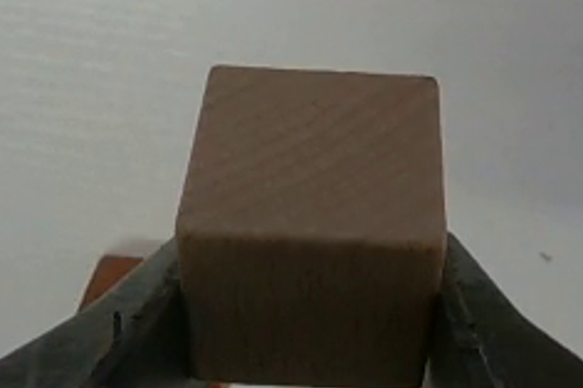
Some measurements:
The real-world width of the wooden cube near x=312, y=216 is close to 3.1 centimetres.
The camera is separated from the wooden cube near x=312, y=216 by 11.1 centimetres.
